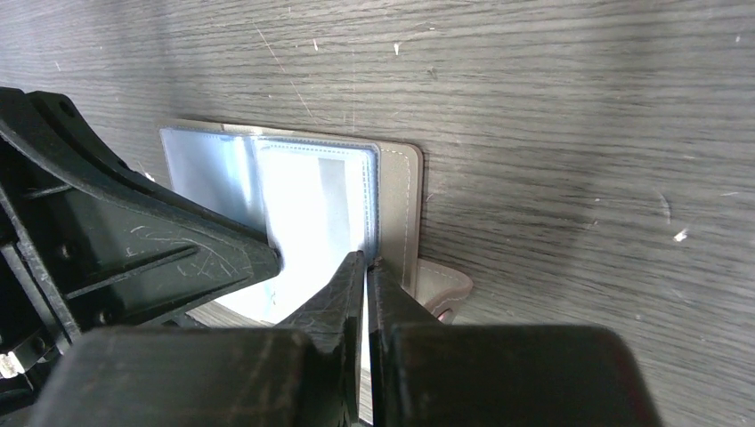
Right or left: which way to slide the gripper toward the whitish credit card at pixel x=312, y=199?
=> left
How far does the TCP still need to travel forward to reach the level of the cover at pixel x=401, y=205? Use cm.
=> 1.0
Sideways adjustment for the cover at pixel x=401, y=205? Use cm.
=> right by 1.3
Determine if the end effector, advanced 1 centimeter along its pointing direction, would still be short of the whitish credit card at pixel x=312, y=199.
=> Yes.
